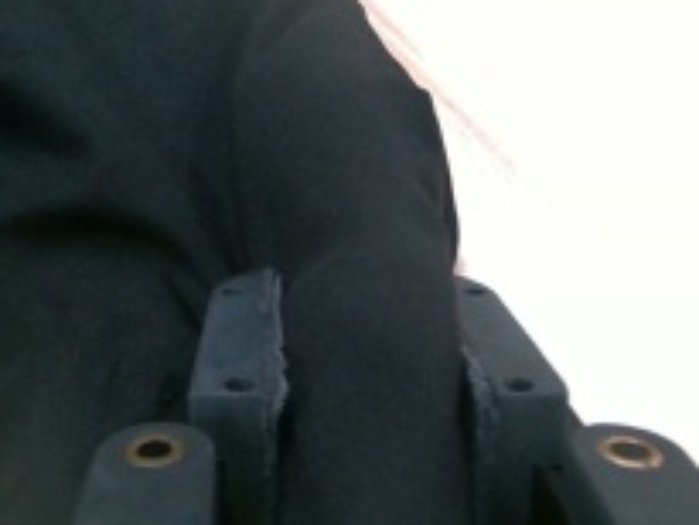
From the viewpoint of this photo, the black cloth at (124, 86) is 14 centimetres away.
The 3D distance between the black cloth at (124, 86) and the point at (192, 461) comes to 9 centimetres.
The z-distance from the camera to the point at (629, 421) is 12 centimetres.
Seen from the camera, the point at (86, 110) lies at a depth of 13 centimetres.
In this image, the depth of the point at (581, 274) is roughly 13 centimetres.
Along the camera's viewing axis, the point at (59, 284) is 11 centimetres out.
